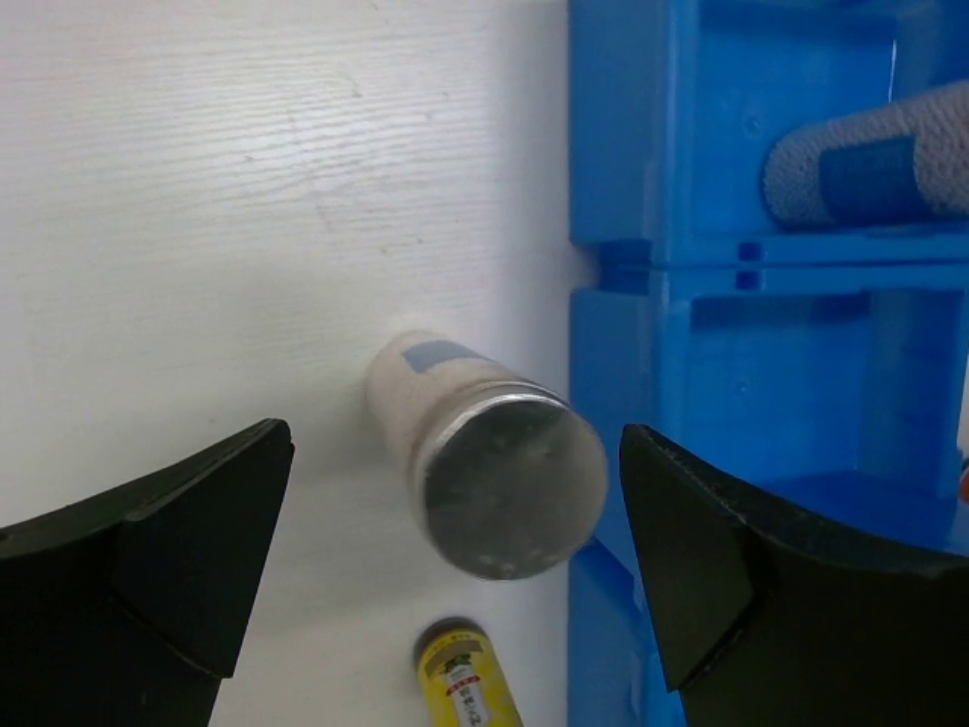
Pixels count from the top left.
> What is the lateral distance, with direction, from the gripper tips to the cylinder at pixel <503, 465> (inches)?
right: 0.5 inches
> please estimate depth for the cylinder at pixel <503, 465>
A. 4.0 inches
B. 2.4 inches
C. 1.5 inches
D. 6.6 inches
D.
